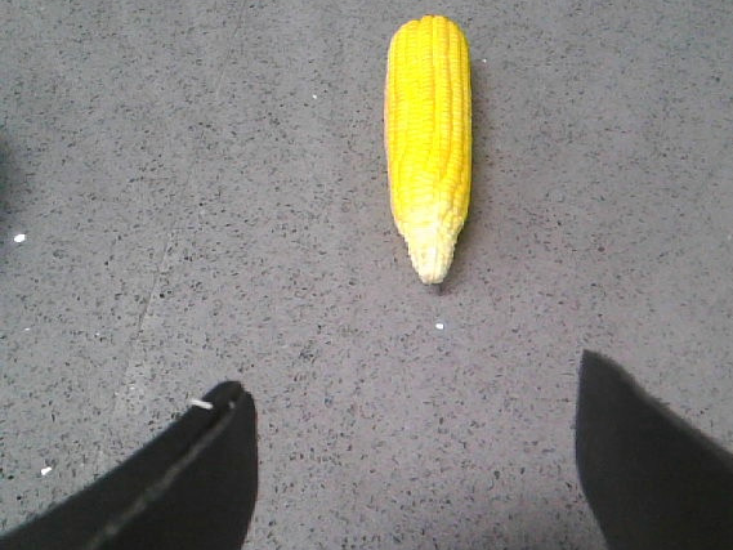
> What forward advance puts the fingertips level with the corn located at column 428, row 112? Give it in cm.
25.1 centimeters.
